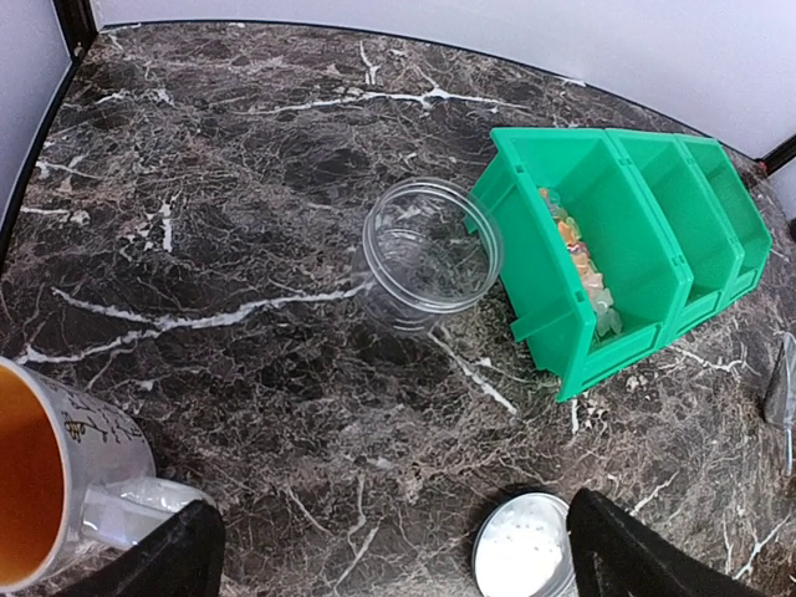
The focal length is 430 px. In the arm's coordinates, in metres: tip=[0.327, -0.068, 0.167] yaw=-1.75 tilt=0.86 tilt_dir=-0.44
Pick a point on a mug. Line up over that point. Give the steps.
Mug: pixel (78, 481)
Spot straight below the gripper: (321, 494)
Error right in the picture: about -0.098 m
Error up in the picture: about 0.002 m
Picture right, in the arm's axes = (cos(yaw), sin(yaw)) = (cos(-1.75), sin(-1.75)) = (-0.178, -0.984)
Picture up, in the arm's axes = (-sin(yaw), cos(yaw)) = (0.984, -0.178)
Move = error right * picture right + error up * picture up = -0.098 * (-0.178, -0.984) + 0.002 * (0.984, -0.178) = (0.019, 0.096) m
New position = tip + move = (0.327, -0.068) + (0.019, 0.096) = (0.346, 0.028) m
Distance to move = sqrt(0.019^2 + 0.096^2) = 0.098 m
Already lined up (within 0.02 m)? 0.098 >= 0.02, so no
